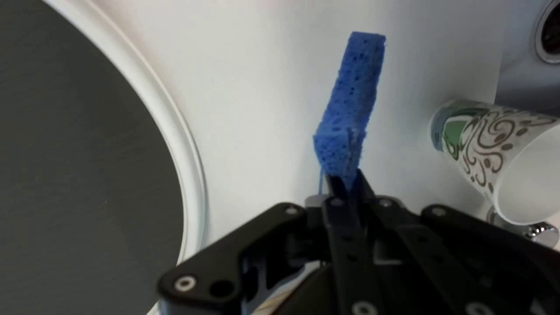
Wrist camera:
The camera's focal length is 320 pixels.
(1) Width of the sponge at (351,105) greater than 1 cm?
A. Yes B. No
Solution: A. Yes
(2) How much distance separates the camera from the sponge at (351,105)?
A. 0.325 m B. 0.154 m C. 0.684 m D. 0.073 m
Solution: B. 0.154 m
